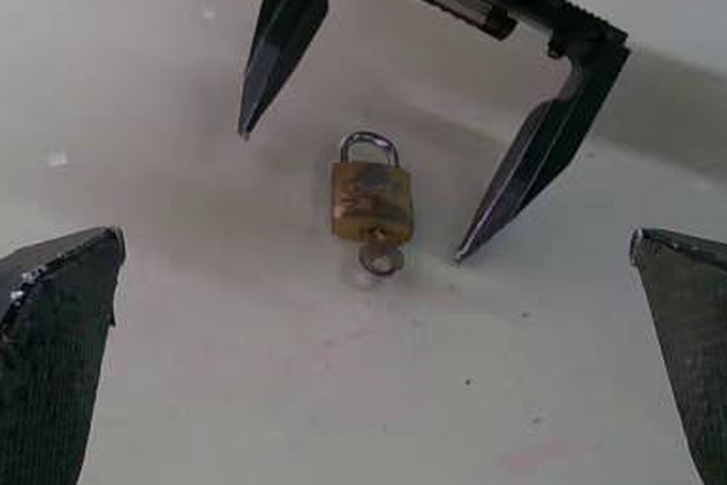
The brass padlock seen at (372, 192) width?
roughly 2.2 centimeters
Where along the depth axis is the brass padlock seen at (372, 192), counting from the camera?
roughly 21.6 centimeters
